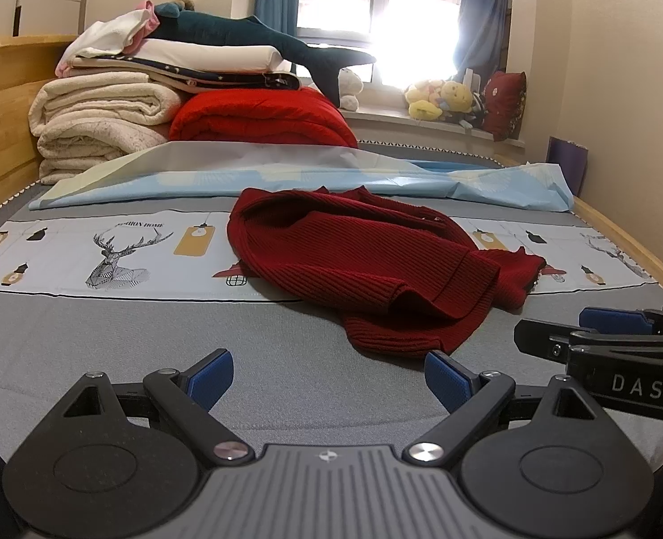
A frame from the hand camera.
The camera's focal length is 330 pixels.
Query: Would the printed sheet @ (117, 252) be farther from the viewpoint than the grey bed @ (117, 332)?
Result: Yes
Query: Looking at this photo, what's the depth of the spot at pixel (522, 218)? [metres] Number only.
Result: 0.847
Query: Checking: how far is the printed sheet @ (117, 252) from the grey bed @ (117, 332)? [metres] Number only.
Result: 0.238
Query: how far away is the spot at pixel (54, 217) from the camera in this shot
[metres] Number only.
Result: 0.656
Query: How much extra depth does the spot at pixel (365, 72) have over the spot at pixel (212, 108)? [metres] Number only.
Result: 1.256
